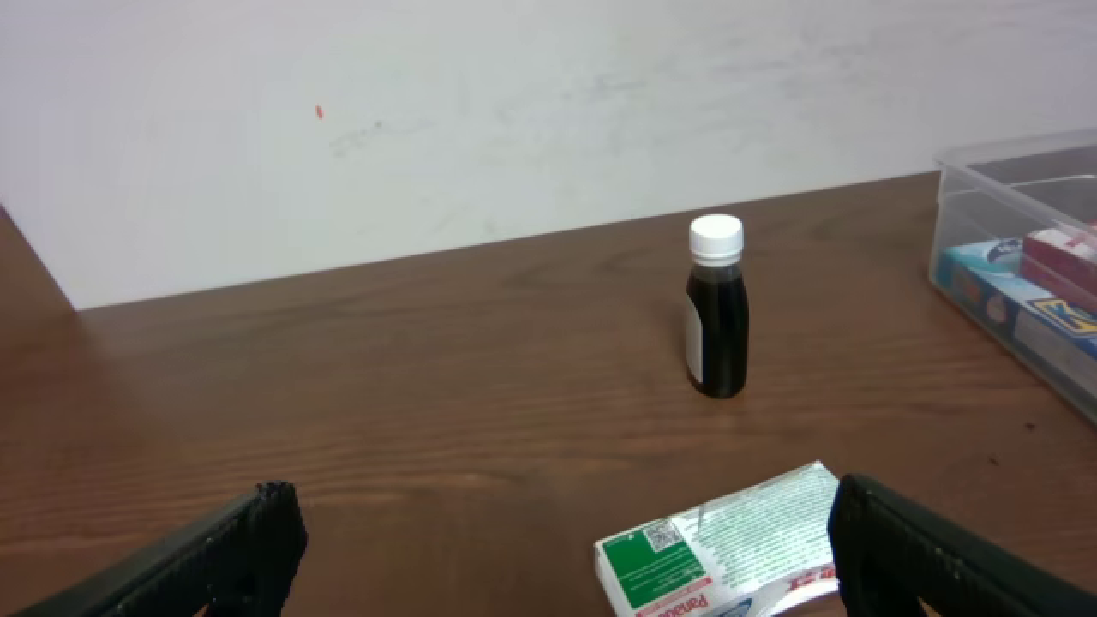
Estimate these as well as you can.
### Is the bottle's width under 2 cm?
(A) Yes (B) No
(B) No

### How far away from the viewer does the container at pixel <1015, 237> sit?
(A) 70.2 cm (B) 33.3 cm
(B) 33.3 cm

